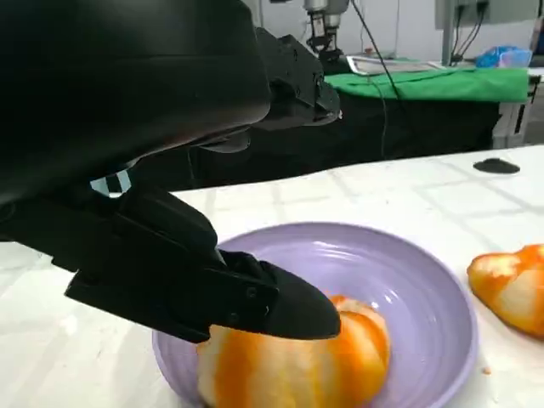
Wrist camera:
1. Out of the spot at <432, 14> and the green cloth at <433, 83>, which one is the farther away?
the spot at <432, 14>
